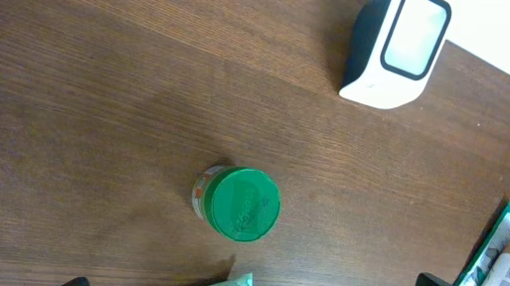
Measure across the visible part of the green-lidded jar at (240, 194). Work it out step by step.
Actual size ≈ 6.3 cm
Edge pixels: (218, 231), (256, 168)
Size in the image = √((256 − 218)² + (231 − 168)²) = 74 px
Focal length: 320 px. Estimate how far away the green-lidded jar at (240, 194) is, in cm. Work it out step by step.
Distance from the camera = focal length × actual size ÷ size in the image = 320 × 6.3 ÷ 74 = 27.2 cm
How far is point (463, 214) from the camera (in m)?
0.52
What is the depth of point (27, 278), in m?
0.29
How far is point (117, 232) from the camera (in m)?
0.32
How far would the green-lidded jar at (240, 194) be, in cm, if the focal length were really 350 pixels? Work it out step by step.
Distance from the camera = focal length × actual size ÷ size in the image = 350 × 6.3 ÷ 74 = 29.8 cm
